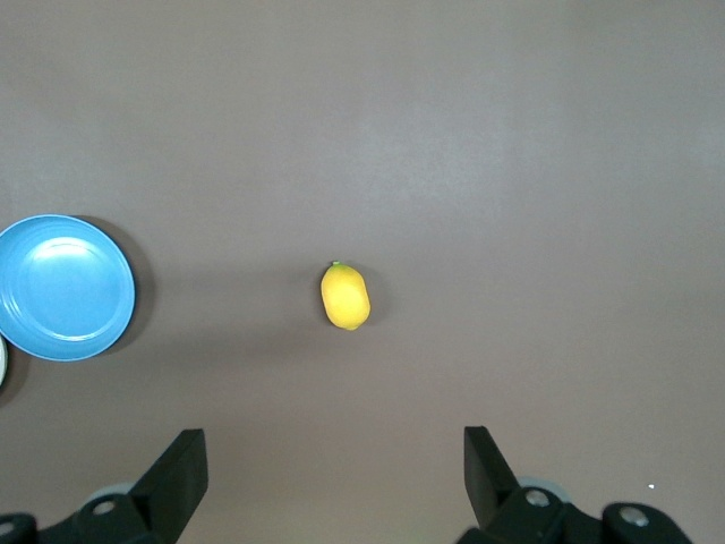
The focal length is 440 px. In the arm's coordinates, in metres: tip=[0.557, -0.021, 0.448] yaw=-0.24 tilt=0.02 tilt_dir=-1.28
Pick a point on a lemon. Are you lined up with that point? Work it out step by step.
Lemon: at (346, 299)
Going straight down, the gripper lands at: (350, 279)
Offset right in the picture ≈ -0.006 m
Offset up in the picture ≈ -0.025 m
Picture right, in the arm's axes = (cos(yaw), sin(yaw)) = (cos(-0.24), sin(-0.24)) = (0.971, -0.238)
Picture up, in the arm's axes = (-sin(yaw), cos(yaw)) = (0.238, 0.971)
Move = offset right × picture right + offset up × picture up = -0.006 × (0.971, -0.238) + (-0.025) × (0.238, 0.971) = (-0.012, -0.023) m
Goal = tip + move = (0.557, -0.021) + (-0.012, -0.023) = (0.545, -0.044) m
Distance to move = √((-0.012)² + (-0.023)²) = 0.026 m
Lined up (within 0.02 m)? 0.026 ≥ 0.02, so no
